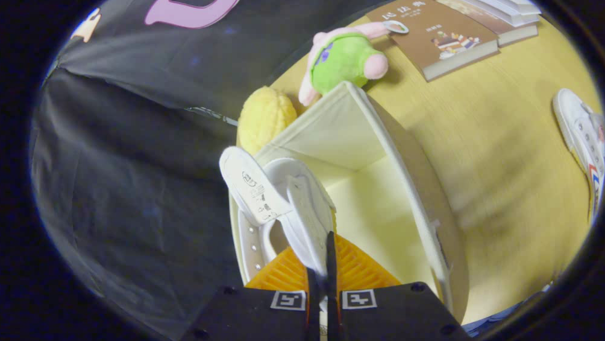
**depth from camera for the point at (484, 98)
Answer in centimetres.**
Around 17.0 cm

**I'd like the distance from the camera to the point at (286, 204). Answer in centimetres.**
Around 11.9 cm

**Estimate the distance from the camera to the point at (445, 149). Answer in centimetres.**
Around 21.5 cm

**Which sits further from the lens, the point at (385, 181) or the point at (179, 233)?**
The point at (179, 233)

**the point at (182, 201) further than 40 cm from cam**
Yes

